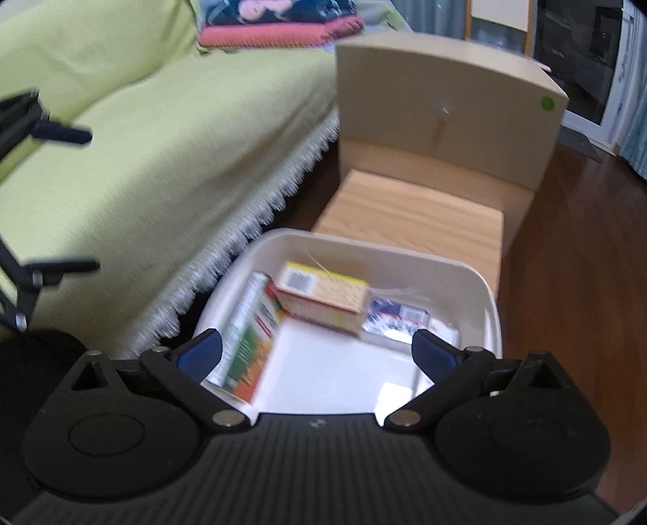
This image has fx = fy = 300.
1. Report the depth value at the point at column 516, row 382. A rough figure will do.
0.06 m
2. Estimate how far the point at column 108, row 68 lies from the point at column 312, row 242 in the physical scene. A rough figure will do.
0.91 m
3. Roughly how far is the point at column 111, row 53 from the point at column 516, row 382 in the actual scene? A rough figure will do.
1.14 m
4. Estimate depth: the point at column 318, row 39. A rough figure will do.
0.76 m
